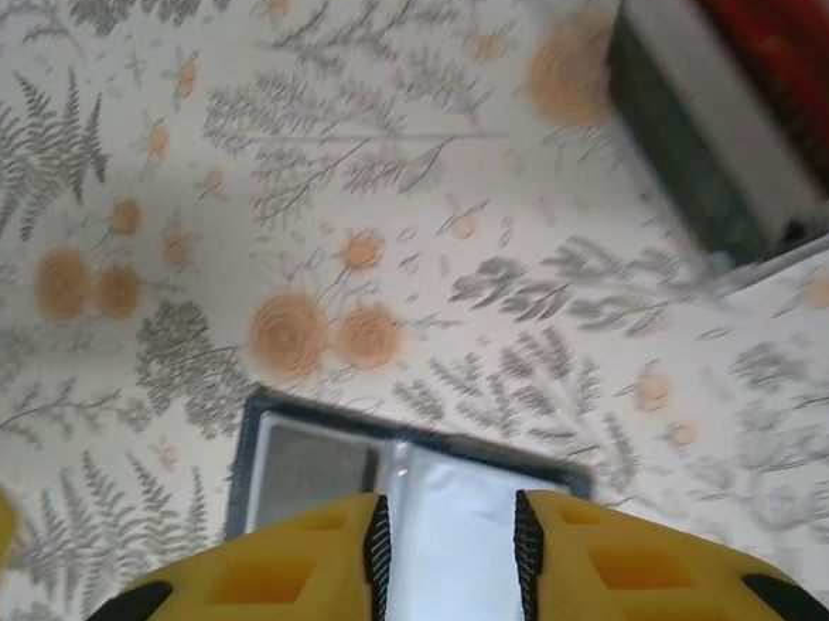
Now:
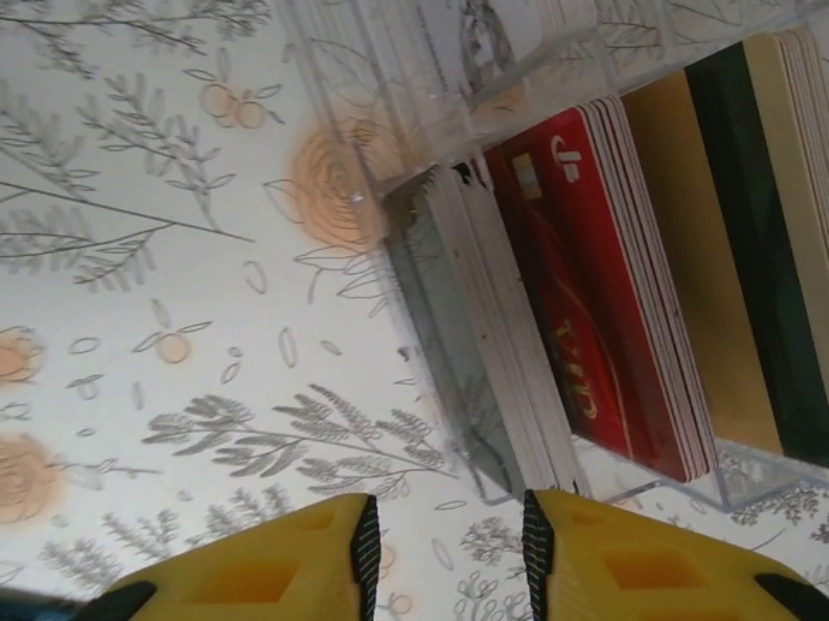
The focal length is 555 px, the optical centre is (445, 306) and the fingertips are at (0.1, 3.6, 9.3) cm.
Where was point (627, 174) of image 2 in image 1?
out of view
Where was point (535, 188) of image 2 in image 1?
out of view
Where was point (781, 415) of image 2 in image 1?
out of view
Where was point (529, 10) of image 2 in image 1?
out of view
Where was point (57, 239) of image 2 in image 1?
[386, 165]
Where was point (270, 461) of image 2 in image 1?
[545, 306]
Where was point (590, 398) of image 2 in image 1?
[822, 143]
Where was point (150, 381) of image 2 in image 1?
[451, 253]
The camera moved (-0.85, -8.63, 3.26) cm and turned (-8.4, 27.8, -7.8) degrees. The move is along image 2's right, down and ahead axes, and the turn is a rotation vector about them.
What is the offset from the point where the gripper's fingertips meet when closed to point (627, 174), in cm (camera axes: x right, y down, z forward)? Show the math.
Match in image 1: out of view, so can't triangulate
Depth ≈ 11.0 cm
Right of the camera = (x − centre x) × depth ÷ focal length = (627 − 445) × 11.0 ÷ 555 = 3.6 cm
Down from the camera = (y − centre y) × depth ÷ focal length = (174 − 306) × 11.0 ÷ 555 = -2.6 cm
Offset = (right, down, depth) − fingertips = (3.6, -2.6, 11.0) − (0.1, 3.6, 9.3) = (3.5, -6.2, 1.7) cm
Between the fingers? no
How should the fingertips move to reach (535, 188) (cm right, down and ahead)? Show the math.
Match in image 1: out of view, so can't triangulate
Depth ≈ 13.2 cm
Right of the camera = (x − centre x) × depth ÷ focal length = (535 − 445) × 13.2 ÷ 555 = 2.1 cm
Down from the camera = (y − centre y) × depth ÷ focal length = (188 − 306) × 13.2 ÷ 555 = -2.8 cm
Offset = (right, down, depth) − fingertips = (2.1, -2.8, 13.2) − (0.1, 3.6, 9.3) = (2.0, -6.4, 3.9) cm
Between the fingers? no
